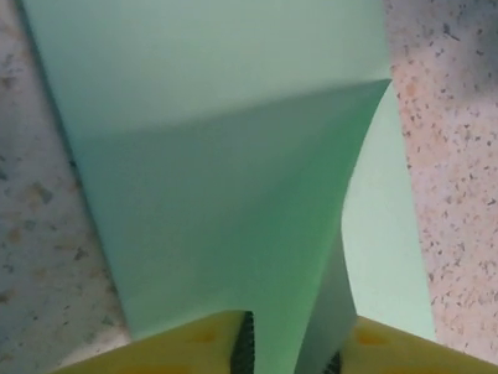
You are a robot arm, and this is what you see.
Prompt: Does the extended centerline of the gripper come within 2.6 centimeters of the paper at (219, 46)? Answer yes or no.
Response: no

